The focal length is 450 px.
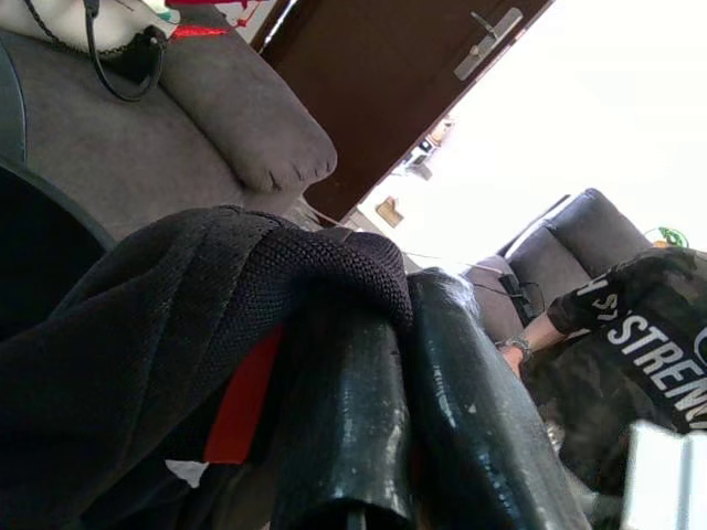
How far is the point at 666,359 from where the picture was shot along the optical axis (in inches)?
35.68

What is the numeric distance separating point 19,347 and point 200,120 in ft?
2.635

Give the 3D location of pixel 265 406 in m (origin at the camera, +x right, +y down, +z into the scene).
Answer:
(-0.017, 0.027, 0.084)

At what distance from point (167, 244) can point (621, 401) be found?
1.064m

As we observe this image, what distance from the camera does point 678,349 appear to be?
0.898 metres

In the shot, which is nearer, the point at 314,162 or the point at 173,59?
the point at 173,59

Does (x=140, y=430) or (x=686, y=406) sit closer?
(x=140, y=430)

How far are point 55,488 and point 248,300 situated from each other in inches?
1.95

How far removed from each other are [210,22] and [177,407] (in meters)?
0.991

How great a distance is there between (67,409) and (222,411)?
1.00 inches

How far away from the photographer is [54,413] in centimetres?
7.4

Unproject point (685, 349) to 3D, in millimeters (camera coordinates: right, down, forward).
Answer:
(655, 174, 892)

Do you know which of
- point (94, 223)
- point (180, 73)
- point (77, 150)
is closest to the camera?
point (94, 223)

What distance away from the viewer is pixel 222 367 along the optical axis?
2.75 inches

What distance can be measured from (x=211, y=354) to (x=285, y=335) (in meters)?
0.014

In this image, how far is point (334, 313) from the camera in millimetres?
71

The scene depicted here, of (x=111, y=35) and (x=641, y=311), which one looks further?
(x=641, y=311)

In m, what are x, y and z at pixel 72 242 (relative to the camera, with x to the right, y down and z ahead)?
(-0.173, -0.012, 0.268)

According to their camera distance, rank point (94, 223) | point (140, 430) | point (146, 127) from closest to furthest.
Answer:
point (140, 430)
point (94, 223)
point (146, 127)

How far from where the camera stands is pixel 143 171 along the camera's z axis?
627mm

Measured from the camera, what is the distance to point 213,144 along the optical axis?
814 millimetres

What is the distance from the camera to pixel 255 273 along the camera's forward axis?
2.77 inches

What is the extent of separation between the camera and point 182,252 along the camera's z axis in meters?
0.072
